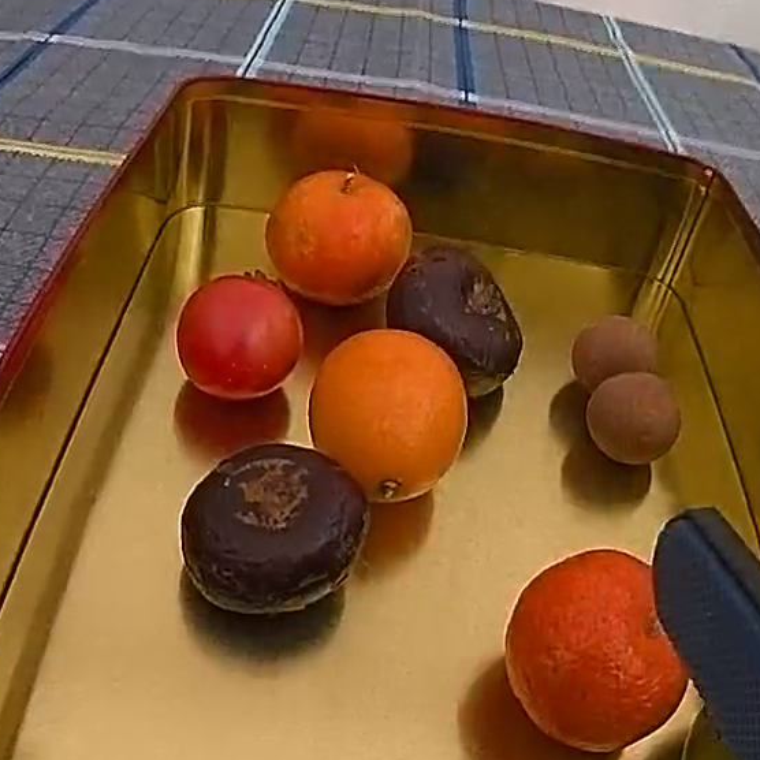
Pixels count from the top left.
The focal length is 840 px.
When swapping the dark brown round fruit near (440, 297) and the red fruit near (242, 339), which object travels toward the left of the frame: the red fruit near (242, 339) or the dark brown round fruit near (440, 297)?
the dark brown round fruit

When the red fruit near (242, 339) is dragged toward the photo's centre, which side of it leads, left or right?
right

